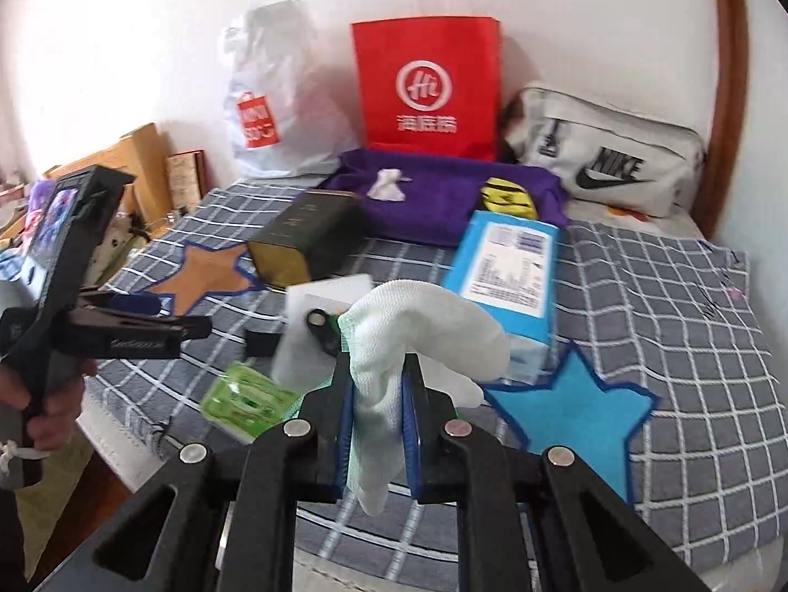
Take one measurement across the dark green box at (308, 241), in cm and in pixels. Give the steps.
Real size ≈ 14.5 cm
Opposite edges: (262, 283), (357, 198)
Size in pixels = √((357 − 262)² + (283 − 198)²) = 127 px
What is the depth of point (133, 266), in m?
0.416
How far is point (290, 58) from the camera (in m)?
0.442
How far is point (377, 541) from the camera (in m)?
0.163
